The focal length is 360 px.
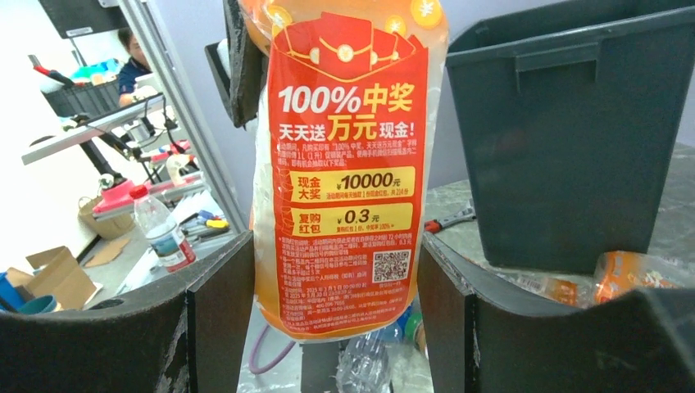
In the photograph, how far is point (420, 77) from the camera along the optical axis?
0.11 m

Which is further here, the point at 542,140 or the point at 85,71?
the point at 85,71

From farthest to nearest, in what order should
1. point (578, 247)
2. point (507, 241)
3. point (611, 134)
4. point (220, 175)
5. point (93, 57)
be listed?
point (93, 57)
point (220, 175)
point (507, 241)
point (578, 247)
point (611, 134)

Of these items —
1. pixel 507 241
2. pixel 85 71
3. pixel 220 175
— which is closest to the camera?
pixel 507 241

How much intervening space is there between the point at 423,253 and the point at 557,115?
1.191ft

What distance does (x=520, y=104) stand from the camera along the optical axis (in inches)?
16.19

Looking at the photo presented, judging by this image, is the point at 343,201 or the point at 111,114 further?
the point at 111,114

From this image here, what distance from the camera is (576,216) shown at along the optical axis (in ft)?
1.53

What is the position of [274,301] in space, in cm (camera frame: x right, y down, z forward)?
(-2.8, 3.7, 12.4)

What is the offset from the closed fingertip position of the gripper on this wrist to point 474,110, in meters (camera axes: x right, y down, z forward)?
(0.156, -0.123, 0.293)

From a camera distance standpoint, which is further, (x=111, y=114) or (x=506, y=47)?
(x=111, y=114)

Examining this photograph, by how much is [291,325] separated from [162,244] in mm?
680

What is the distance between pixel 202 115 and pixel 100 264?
2635 mm

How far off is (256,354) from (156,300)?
1.722 feet

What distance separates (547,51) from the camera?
1.196 ft

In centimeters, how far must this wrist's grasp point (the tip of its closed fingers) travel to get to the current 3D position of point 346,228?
3.3

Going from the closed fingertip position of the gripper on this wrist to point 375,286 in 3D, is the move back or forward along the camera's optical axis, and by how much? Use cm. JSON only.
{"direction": "back", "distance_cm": 2.2}

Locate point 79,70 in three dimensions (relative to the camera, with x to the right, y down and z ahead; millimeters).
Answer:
(-2982, -1356, 3811)

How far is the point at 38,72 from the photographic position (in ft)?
10.23

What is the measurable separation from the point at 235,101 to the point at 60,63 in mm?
4513

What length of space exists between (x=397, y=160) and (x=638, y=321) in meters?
0.08

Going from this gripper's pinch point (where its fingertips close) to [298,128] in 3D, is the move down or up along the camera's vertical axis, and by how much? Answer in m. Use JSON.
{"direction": "up", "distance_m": 0.039}

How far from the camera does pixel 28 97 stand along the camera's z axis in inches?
116.42

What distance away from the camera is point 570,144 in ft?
1.36

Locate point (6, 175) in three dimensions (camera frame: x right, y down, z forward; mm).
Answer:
(-2524, -141, 2560)

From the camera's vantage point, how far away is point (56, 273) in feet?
7.01

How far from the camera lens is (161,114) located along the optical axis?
34.75 inches
